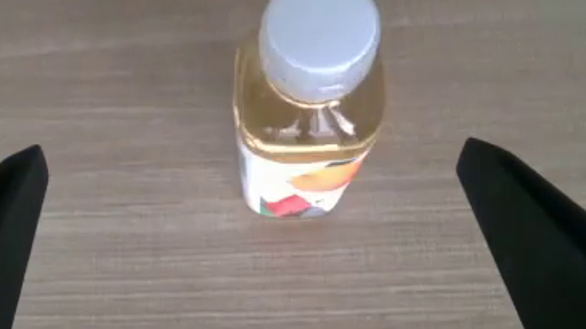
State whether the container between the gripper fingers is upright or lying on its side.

Standing upright

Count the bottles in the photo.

There is one bottle.

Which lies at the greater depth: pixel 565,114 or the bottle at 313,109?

pixel 565,114

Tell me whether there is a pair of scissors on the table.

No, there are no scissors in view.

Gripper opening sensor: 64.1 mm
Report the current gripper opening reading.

The gripper opening reads 64.1 mm.

